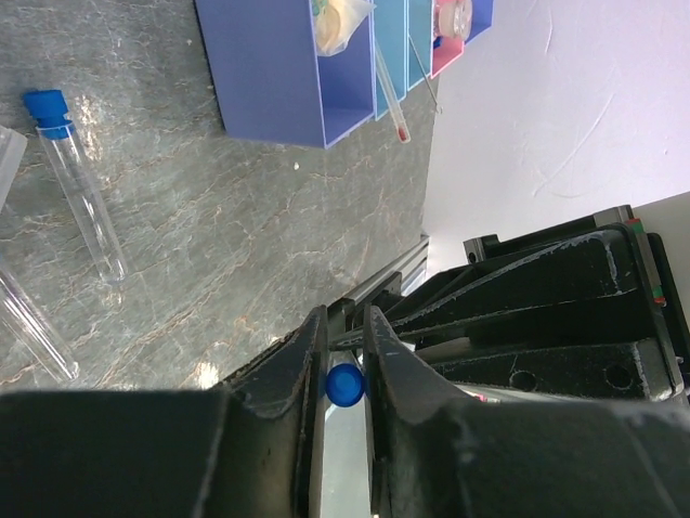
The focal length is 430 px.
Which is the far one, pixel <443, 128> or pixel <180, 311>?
Pixel <443, 128>
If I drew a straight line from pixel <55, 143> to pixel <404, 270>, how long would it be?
Approx. 59.4 cm
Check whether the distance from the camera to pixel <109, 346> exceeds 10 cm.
Yes
